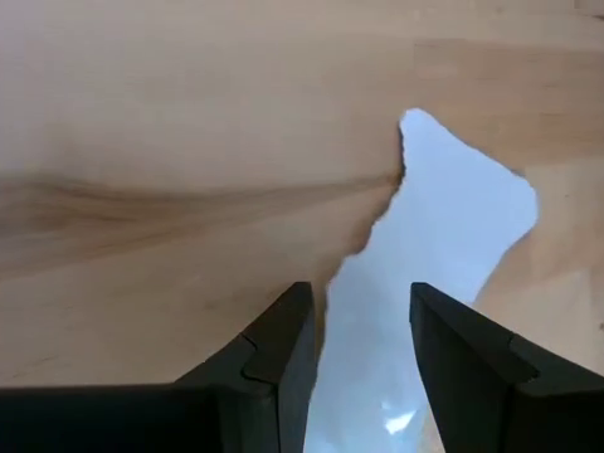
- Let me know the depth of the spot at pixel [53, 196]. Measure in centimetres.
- 8.7 centimetres.
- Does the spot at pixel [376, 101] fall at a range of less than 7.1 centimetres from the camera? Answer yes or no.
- No.
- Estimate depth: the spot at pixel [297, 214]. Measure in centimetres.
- 10.8 centimetres.
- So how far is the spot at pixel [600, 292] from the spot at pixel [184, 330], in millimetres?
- 171 millimetres.
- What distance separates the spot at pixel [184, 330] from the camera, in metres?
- 0.098 metres.
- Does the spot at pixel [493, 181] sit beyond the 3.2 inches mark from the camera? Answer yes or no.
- Yes.
